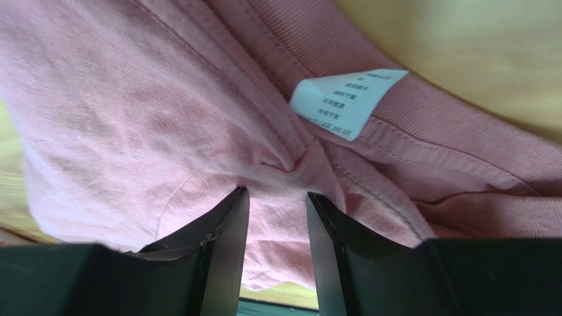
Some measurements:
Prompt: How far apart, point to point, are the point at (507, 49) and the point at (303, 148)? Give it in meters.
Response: 0.07 m

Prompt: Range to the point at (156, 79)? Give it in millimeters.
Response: 114 mm

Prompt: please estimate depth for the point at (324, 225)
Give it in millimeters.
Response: 90 mm

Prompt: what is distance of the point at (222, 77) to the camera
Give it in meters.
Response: 0.10 m

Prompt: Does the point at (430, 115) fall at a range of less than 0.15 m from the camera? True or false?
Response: True

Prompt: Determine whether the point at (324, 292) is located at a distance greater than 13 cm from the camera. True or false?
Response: False

